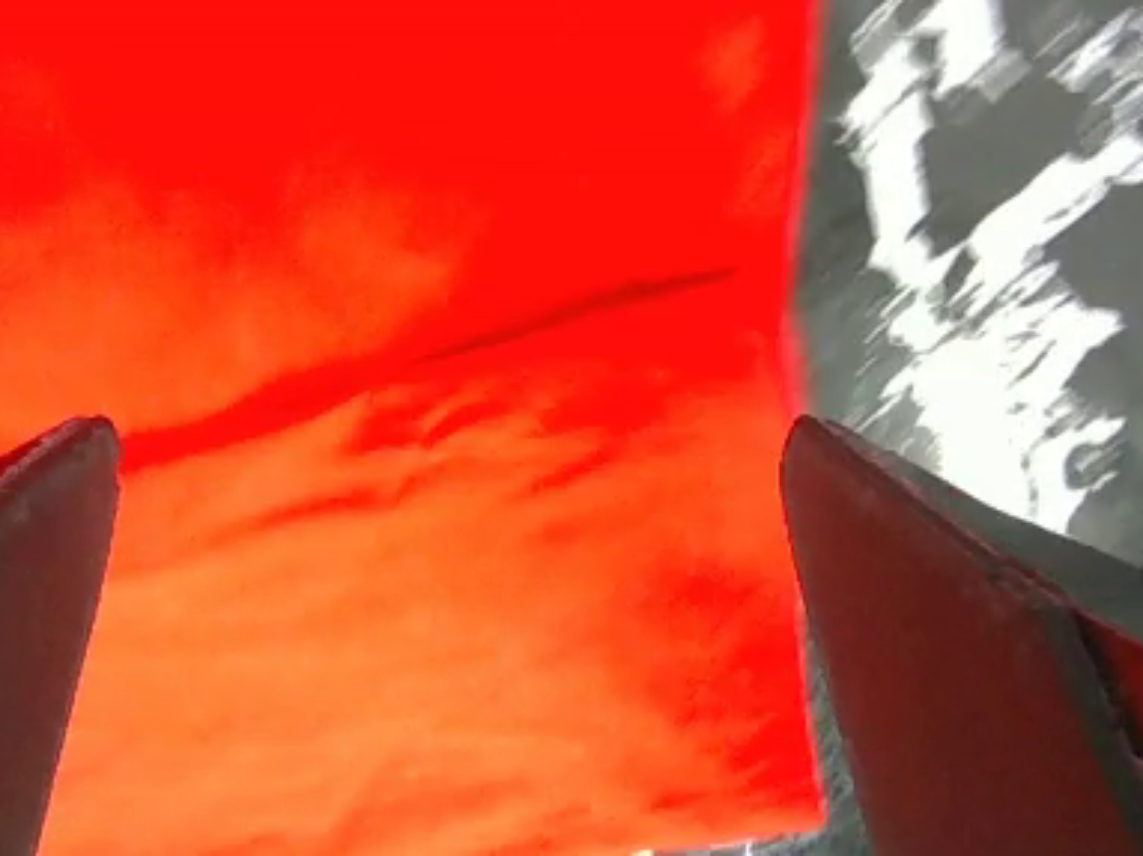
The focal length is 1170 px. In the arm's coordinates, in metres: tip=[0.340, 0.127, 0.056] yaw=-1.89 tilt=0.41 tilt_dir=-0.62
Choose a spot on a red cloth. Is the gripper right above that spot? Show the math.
Red cloth: at (198, 7)
Where the gripper would land: (410, 275)
Error right in the picture ≈ -0.029 m
Error up in the picture ≈ 0.045 m
Picture right, in the arm's axes = (cos(yaw), sin(yaw)) = (cos(-1.89), sin(-1.89)) = (-0.314, -0.949)
Picture up, in the arm's axes = (-sin(yaw), cos(yaw)) = (0.949, -0.314)
Move = error right · picture right + error up · picture up = -0.029 · (-0.314, -0.949) + 0.045 · (0.949, -0.314) = (0.052, 0.013) m
Goal = tip + move = (0.340, 0.127) + (0.052, 0.013) = (0.392, 0.140) m
Distance to move = √(0.052² + 0.013²) = 0.054 m
Lined up (within 0.02 m)? 0.054 ≥ 0.02, so no
